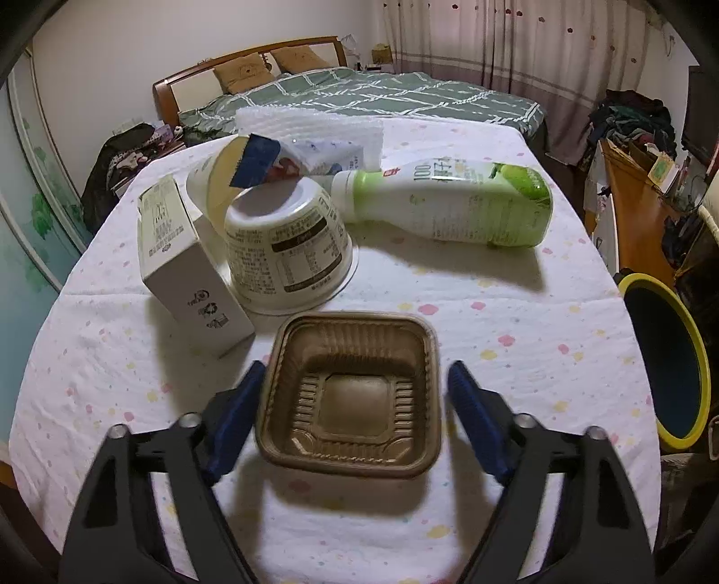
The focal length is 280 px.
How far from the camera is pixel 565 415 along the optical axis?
0.342 feet

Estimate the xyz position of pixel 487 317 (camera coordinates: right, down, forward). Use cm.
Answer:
(7.6, 1.4, 14.8)

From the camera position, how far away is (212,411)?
79 millimetres

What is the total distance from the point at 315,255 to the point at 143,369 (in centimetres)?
14.1

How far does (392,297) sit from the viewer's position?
0.533 ft

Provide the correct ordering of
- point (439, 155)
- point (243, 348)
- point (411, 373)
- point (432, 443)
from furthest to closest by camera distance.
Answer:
point (439, 155), point (243, 348), point (411, 373), point (432, 443)

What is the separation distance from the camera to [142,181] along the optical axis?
34.2 cm

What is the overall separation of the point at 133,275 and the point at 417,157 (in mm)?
320

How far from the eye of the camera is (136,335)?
0.514 feet

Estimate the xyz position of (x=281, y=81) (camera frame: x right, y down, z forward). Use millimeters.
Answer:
(-586, -1651, 1620)

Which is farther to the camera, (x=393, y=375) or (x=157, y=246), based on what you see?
(x=393, y=375)

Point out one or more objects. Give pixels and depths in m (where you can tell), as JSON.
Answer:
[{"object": "table", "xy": [517, 342], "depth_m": 0.136}, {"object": "yellow-rimmed dark bin", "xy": [665, 360]}, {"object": "brown plastic tray", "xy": [355, 395], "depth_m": 0.127}, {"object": "upturned white bowl", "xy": [288, 256], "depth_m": 0.142}, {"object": "white carton", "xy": [189, 265], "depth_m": 0.101}]

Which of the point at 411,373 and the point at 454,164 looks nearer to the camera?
the point at 411,373

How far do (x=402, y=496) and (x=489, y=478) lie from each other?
4.0 centimetres

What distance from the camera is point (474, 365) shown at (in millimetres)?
131

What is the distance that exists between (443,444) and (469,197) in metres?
0.138

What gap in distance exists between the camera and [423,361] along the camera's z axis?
4.42 inches

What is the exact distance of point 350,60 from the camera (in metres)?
2.295
